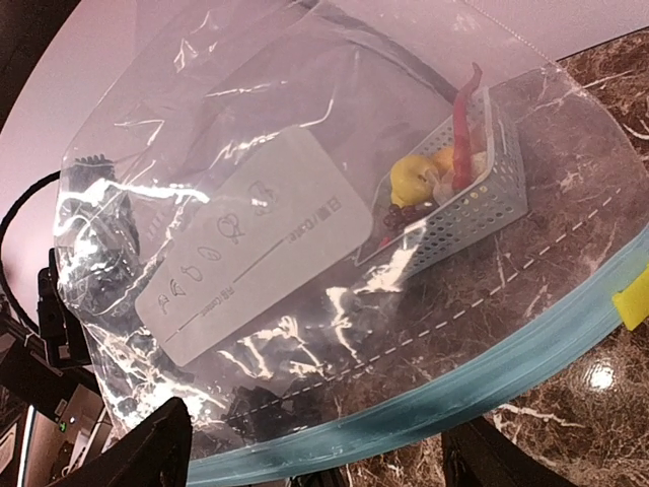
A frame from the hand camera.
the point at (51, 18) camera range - 55.1 centimeters
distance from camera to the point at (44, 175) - 60.8 centimeters
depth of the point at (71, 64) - 58.6 centimeters
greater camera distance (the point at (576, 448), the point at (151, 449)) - The point at (576, 448)
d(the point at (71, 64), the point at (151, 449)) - 86.6 centimeters
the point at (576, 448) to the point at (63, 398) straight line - 110.2 centimeters
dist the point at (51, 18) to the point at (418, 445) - 110.1 centimeters
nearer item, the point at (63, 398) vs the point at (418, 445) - The point at (418, 445)
